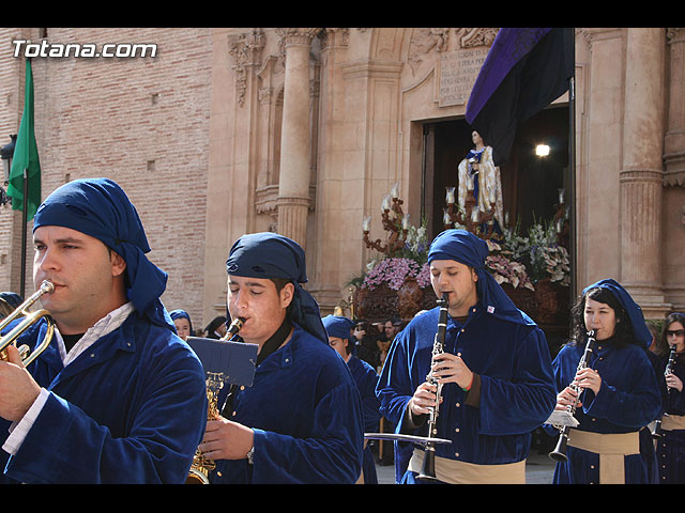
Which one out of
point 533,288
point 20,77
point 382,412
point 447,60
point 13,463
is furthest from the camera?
point 20,77

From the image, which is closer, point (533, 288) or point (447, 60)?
point (533, 288)

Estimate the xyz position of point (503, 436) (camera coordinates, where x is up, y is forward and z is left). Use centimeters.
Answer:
(-94, 449, -84)

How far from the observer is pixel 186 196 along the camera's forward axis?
18.9 metres

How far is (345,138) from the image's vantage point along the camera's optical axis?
1581 centimetres

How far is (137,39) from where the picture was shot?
20281mm

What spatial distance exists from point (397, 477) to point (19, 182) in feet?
41.7

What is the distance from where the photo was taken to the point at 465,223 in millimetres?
12406

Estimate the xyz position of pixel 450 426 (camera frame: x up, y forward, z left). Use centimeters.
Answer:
(-90, 453, -57)

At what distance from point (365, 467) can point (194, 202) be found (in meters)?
14.5

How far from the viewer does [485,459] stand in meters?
4.44

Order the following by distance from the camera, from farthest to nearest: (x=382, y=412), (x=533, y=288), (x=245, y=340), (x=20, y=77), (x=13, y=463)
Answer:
1. (x=20, y=77)
2. (x=533, y=288)
3. (x=382, y=412)
4. (x=245, y=340)
5. (x=13, y=463)

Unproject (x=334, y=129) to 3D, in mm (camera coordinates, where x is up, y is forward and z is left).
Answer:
(2339, 15859, 148)

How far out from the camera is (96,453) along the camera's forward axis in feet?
6.40

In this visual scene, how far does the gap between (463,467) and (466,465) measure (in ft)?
0.05

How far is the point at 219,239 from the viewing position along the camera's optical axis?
17797 millimetres

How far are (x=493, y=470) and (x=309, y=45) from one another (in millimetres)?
12254

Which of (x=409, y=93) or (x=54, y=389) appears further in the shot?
(x=409, y=93)

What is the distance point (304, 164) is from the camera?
1552 cm

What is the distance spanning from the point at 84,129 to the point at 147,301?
19432mm

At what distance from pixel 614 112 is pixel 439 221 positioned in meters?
3.93

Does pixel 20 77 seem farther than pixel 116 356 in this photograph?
Yes

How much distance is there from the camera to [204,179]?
61.1ft
